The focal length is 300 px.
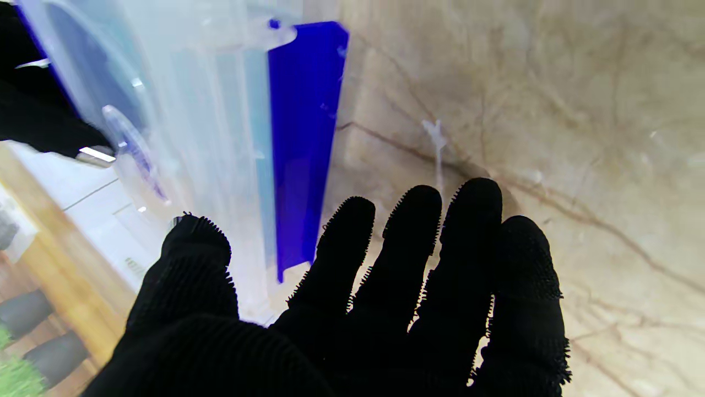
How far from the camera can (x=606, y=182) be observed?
93 millimetres

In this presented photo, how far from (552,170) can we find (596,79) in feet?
0.099

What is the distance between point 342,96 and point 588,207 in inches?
4.18

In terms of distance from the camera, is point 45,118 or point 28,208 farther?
point 28,208

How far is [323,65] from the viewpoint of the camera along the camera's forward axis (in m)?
0.132

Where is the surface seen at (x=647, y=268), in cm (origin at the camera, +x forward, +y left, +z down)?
(9.8, -10.0, 2.0)

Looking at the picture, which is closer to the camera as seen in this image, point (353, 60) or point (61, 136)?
point (353, 60)

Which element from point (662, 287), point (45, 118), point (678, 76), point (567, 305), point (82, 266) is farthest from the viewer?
point (82, 266)

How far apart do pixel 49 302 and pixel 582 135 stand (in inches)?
23.00

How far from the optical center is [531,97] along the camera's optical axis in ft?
0.307

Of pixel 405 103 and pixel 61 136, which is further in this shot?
pixel 61 136

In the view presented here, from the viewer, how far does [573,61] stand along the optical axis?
0.270 feet

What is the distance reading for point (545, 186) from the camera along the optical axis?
105 mm

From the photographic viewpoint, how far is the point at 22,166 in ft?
1.561

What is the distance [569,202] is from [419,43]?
76 mm

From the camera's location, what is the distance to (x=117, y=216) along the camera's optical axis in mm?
483

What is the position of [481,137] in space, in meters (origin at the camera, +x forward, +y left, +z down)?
(0.110, -0.050, -0.026)

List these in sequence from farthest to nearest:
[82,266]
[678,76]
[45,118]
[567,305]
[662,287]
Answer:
1. [82,266]
2. [45,118]
3. [567,305]
4. [662,287]
5. [678,76]

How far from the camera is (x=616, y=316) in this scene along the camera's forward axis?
114mm

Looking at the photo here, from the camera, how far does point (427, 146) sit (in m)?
0.127

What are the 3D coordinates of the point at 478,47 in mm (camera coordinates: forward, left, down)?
(95, -42, -51)

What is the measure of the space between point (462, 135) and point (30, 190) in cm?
64.4
